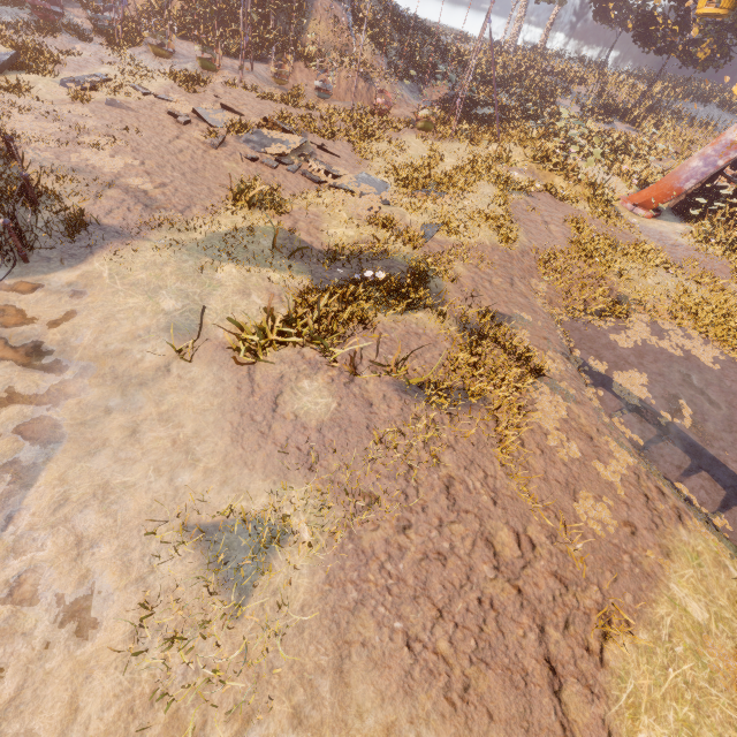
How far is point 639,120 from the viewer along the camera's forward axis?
33531 millimetres

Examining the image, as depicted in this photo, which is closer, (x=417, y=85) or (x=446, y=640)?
(x=446, y=640)

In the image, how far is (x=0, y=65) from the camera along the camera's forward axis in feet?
43.9

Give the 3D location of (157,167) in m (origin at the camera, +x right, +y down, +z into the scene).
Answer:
(-6.45, -6.13, 11.25)

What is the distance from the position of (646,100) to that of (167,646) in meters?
55.5

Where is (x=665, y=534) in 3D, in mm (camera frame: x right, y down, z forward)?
(5601, 3143, 6961)

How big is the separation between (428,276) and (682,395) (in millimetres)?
8181

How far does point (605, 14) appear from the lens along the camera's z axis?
130 feet

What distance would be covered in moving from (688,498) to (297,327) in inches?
373

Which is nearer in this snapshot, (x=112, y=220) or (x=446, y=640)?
(x=446, y=640)

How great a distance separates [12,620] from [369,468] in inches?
186

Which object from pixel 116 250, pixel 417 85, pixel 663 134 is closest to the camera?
pixel 116 250

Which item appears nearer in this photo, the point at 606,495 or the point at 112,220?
the point at 606,495

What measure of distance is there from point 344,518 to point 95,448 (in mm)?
3984

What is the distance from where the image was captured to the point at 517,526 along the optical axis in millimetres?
6328

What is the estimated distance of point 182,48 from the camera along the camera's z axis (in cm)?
2155

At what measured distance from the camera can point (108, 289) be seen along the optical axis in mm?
7797

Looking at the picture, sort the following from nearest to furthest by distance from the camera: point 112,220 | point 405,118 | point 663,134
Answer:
point 112,220 → point 405,118 → point 663,134

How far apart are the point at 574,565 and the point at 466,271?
8407mm

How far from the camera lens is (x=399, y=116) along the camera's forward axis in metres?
23.0

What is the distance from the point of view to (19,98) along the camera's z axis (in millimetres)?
12180

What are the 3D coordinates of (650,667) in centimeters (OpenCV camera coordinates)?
(409, 434, 536)

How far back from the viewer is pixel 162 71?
18.7 m
